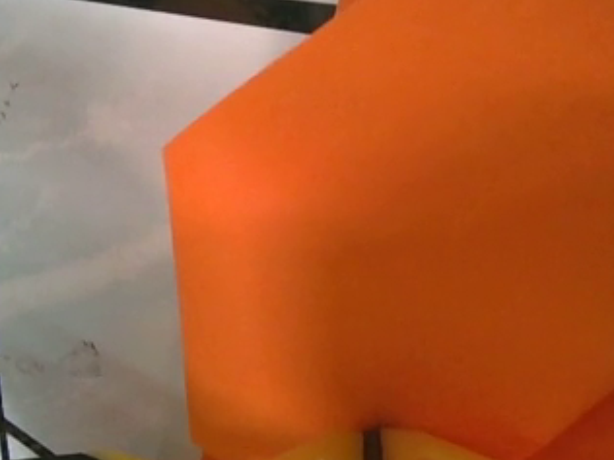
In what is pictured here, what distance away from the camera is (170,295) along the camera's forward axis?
0.418 feet

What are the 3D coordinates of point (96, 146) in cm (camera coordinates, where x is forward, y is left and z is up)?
(13.0, 3.5, 1.4)

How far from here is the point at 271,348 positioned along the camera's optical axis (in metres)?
0.096

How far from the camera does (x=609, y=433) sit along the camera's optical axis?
77mm

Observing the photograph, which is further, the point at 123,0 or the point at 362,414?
the point at 123,0

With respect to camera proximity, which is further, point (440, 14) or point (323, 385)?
point (323, 385)

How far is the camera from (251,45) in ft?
0.330

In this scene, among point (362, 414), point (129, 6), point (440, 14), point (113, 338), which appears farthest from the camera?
point (113, 338)

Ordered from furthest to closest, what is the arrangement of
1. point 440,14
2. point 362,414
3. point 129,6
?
1. point 129,6
2. point 362,414
3. point 440,14

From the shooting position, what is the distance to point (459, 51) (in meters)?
0.069

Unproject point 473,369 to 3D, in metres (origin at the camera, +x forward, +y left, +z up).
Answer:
(0.079, -0.017, -0.014)

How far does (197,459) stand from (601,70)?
9.9 cm

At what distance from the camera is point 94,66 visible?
124 millimetres

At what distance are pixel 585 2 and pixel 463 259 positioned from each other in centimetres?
2.7

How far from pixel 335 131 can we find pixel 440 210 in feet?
0.045

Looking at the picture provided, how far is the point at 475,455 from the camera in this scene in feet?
0.268

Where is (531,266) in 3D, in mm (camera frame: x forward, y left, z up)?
(71, -21, -3)

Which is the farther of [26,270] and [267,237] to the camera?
[26,270]

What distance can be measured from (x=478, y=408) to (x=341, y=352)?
0.66 inches

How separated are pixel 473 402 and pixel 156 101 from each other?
0.066 m

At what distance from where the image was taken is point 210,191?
0.093m

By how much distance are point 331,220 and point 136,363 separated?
7.0cm

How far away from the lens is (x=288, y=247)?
0.088 m
